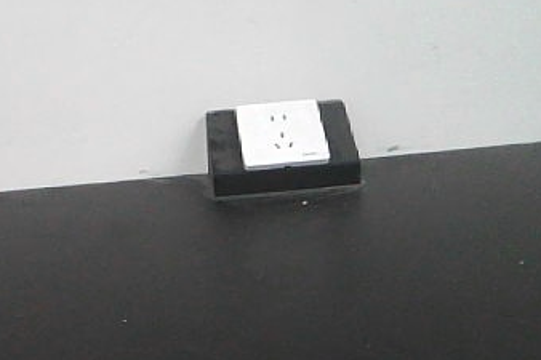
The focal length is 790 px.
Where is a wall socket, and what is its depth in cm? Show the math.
Location: (280, 133)
Opposite edges: (241, 138), (324, 130)
Apparent span = sqrt((324 - 241)^2 + (138 - 130)^2) = 83 px
Physical span ≈ 8.4 cm
Distance from the camera = focal length * physical span / apparent span = 790 * 8.4 / 83 = 80.0 cm
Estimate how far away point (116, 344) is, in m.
0.510
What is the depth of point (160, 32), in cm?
81.0
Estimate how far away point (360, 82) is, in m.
0.837
